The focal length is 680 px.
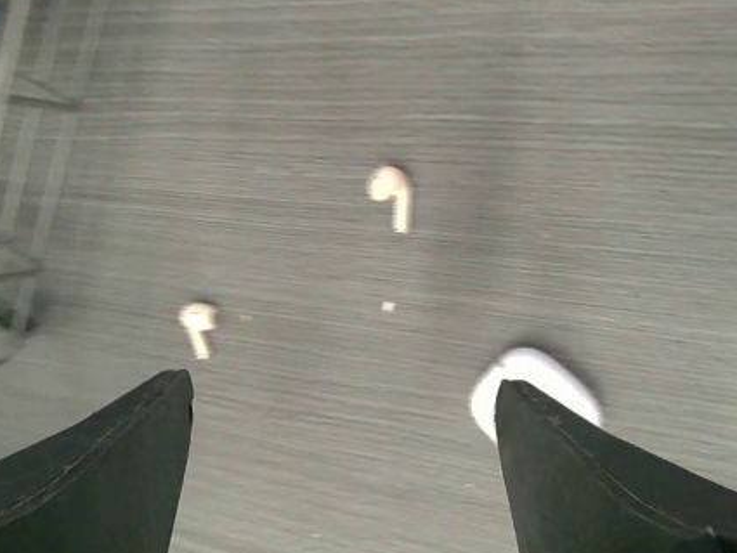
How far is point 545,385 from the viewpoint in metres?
0.291

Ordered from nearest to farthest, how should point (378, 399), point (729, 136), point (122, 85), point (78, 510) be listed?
1. point (78, 510)
2. point (729, 136)
3. point (378, 399)
4. point (122, 85)

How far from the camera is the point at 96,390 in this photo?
0.401 meters

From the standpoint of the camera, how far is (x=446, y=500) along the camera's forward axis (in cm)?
33.3

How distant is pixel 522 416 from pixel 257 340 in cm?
24.8

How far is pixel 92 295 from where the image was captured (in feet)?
1.290

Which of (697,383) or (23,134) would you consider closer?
(697,383)

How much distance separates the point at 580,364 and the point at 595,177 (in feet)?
0.271

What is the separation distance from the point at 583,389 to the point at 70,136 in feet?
1.007

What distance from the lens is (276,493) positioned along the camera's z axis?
0.365m

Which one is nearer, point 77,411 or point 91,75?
point 91,75

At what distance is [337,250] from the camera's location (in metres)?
0.339

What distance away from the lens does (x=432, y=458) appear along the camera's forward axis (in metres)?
0.333

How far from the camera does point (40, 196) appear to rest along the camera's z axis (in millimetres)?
397

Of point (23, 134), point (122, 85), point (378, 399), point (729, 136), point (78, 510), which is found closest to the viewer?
point (78, 510)

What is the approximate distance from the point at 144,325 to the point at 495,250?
202 millimetres

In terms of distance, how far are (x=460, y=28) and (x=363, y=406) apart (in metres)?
0.185

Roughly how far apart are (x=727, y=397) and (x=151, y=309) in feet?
0.958

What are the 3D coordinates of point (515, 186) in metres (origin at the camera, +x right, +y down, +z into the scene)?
(0.065, -0.040, 0.307)

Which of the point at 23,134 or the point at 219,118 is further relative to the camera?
the point at 23,134

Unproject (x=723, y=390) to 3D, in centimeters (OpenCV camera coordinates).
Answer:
(15.0, 4.9, 28.7)

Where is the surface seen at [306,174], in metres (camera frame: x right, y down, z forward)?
(-0.031, -0.050, 0.340)

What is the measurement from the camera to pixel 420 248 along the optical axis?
324 mm
